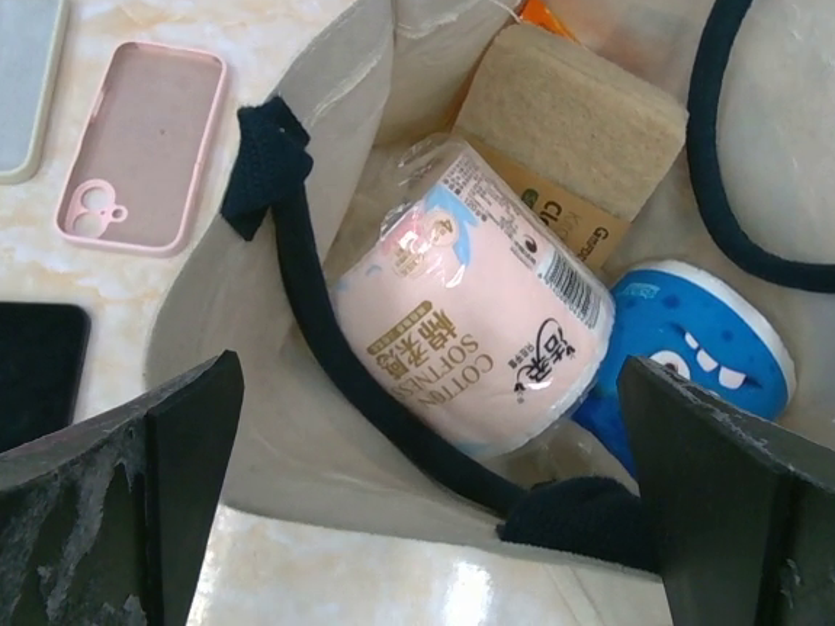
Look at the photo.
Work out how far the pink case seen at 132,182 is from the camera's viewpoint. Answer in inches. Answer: Roughly 15.6 inches.
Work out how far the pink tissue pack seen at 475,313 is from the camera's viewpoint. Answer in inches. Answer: Roughly 10.0 inches.
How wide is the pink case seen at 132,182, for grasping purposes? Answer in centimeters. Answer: About 7.8 centimeters, judging by the image.
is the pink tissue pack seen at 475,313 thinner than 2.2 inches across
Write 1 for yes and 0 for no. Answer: 0
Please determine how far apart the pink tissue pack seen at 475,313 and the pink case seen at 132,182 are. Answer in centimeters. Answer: About 26.5 centimeters, straight-line.
